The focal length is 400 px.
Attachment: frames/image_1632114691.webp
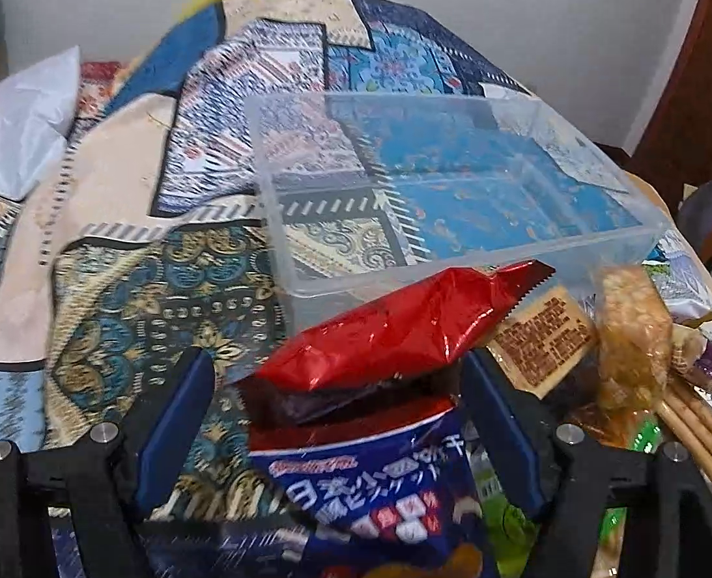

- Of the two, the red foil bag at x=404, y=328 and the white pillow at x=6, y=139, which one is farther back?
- the white pillow
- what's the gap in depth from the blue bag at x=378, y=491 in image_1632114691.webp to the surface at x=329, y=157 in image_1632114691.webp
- approx. 191 millimetres
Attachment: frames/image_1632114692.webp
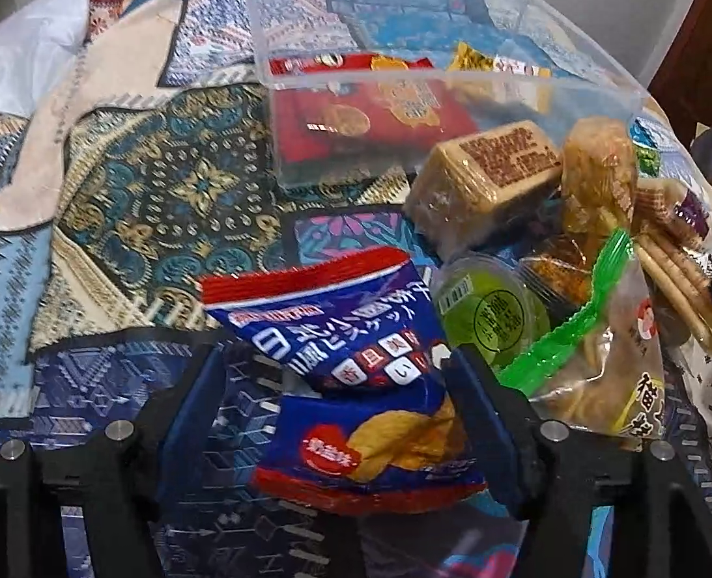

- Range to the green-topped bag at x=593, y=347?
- approx. 119 millimetres
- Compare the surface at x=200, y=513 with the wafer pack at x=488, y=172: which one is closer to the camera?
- the surface at x=200, y=513
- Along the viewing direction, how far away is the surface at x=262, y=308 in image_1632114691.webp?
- approx. 216 millimetres
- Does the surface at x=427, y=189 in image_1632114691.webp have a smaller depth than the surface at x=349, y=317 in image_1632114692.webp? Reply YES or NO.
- NO
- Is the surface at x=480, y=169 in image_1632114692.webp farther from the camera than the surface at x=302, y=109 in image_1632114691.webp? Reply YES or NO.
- NO
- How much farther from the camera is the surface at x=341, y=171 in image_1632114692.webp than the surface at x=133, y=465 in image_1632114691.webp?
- 145 millimetres
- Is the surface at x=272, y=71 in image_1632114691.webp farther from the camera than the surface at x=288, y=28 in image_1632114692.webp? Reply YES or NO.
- YES
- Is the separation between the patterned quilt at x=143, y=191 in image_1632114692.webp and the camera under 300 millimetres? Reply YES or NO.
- YES
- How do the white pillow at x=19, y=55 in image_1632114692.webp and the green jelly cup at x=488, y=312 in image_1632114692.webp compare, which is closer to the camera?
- the green jelly cup
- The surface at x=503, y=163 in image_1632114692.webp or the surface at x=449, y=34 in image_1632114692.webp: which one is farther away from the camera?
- the surface at x=449, y=34 in image_1632114692.webp
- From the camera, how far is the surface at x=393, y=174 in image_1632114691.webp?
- approx. 313 millimetres
